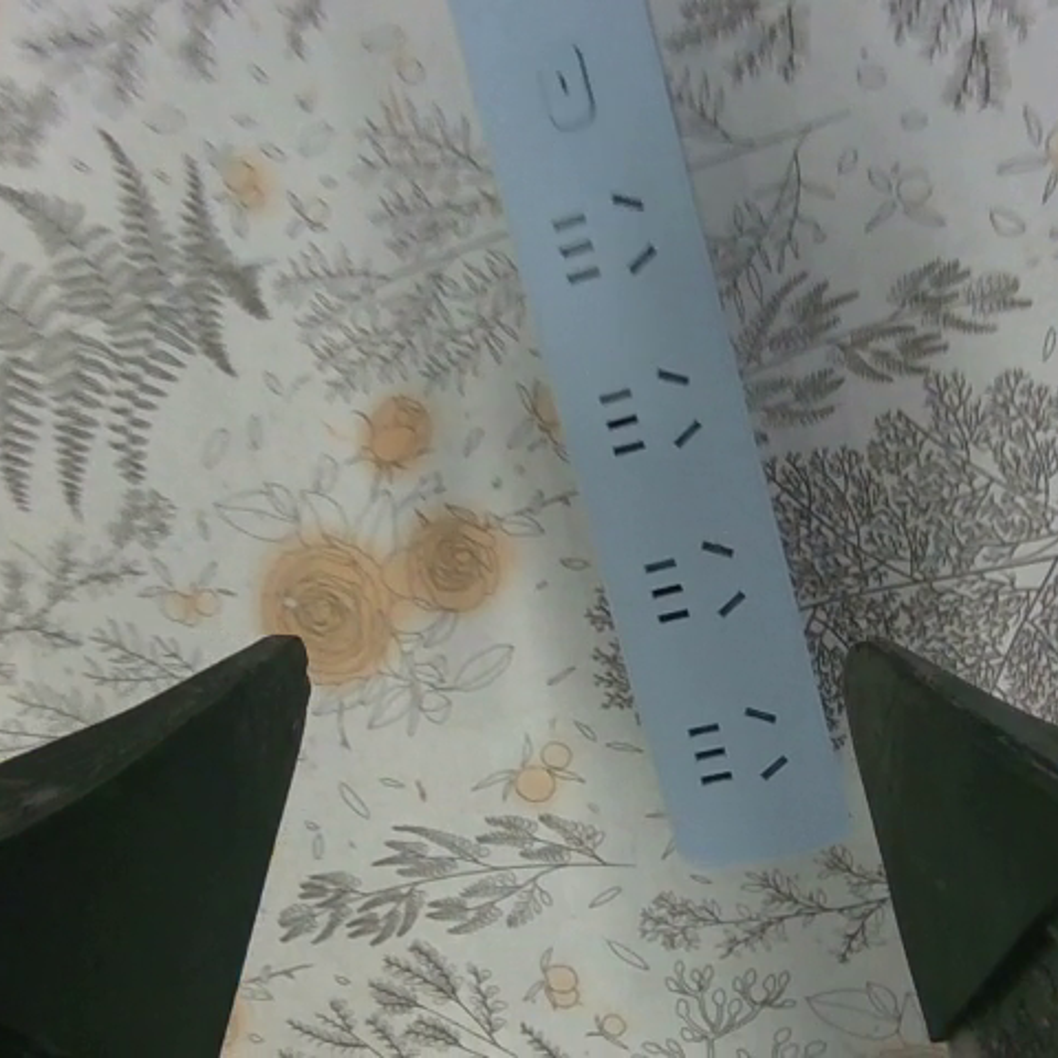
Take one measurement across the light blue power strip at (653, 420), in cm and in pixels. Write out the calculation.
Actual size: about 4.3 cm
Opposite edges: (568, 442), (743, 397)
Apparent size = sqrt((743 - 568)^2 + (442 - 397)^2) = 181 px
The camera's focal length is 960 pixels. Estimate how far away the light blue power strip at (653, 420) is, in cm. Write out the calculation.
Distance = focal length * actual size / apparent size = 960 * 4.3 / 181 = 22.8 cm
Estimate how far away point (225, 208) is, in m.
0.266
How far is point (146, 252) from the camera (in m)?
0.271
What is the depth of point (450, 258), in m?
0.258
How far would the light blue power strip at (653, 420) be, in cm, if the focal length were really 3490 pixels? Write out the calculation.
Distance = focal length * actual size / apparent size = 3490 * 4.3 / 181 = 82.9 cm
